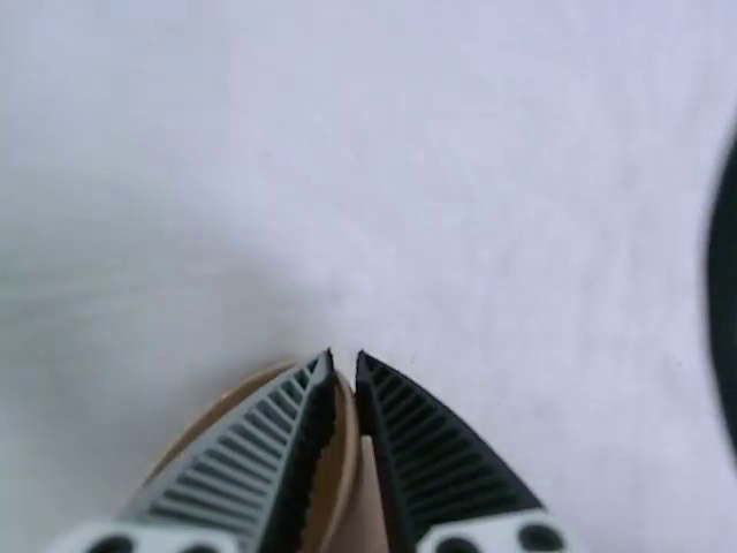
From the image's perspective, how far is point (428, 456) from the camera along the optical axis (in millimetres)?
96

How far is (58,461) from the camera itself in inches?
6.03

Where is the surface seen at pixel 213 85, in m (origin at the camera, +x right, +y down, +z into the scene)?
(-0.034, -0.042, 0.114)

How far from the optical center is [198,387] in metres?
0.14

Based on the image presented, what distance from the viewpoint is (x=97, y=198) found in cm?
12.2

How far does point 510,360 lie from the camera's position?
5.76 inches

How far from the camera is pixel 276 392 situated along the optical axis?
0.11 meters

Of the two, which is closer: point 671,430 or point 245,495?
point 245,495

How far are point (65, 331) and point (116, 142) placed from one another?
2.09 inches

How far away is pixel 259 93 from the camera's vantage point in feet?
0.38

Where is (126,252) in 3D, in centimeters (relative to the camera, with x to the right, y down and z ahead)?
(-6.0, -0.6, 12.8)

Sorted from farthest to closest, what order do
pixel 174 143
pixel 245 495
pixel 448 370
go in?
pixel 448 370 → pixel 174 143 → pixel 245 495

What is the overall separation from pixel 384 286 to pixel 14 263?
91 mm

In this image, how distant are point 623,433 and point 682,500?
3.9 centimetres

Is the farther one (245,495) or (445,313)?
(445,313)

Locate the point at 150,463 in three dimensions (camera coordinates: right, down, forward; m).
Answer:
(-0.065, 0.056, 0.156)

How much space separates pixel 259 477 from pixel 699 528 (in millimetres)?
167

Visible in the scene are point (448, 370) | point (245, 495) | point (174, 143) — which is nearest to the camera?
point (245, 495)

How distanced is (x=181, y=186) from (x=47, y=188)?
3.0 centimetres

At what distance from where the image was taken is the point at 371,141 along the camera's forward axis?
0.12 meters

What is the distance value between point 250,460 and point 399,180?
0.07m

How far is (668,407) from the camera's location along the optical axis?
6.15 inches

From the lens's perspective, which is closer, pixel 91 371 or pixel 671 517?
pixel 91 371
